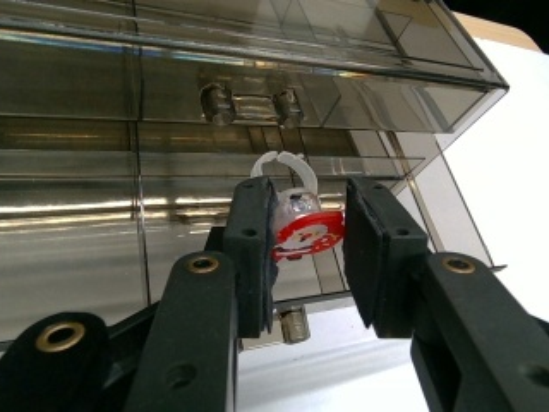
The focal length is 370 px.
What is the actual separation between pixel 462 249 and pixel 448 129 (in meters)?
0.059

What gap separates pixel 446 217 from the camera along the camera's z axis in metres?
0.185

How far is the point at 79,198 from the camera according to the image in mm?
181

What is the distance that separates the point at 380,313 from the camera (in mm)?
81

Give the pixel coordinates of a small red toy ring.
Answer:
[302,225]

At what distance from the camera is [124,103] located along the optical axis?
0.398 ft

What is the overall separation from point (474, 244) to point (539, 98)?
35.0 centimetres

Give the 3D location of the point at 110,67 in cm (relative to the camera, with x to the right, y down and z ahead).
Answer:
(-4.7, -4.0, 10.9)

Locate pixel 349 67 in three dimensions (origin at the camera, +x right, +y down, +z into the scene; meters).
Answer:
(0.027, -0.049, 0.131)

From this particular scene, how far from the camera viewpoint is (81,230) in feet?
0.575

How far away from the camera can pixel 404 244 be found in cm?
7.6

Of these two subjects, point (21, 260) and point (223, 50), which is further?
point (21, 260)

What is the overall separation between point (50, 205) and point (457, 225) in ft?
0.636

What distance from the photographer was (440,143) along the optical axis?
0.190m

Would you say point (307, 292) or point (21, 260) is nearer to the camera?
point (21, 260)

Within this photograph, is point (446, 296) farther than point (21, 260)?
No

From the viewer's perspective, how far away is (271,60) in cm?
12.0
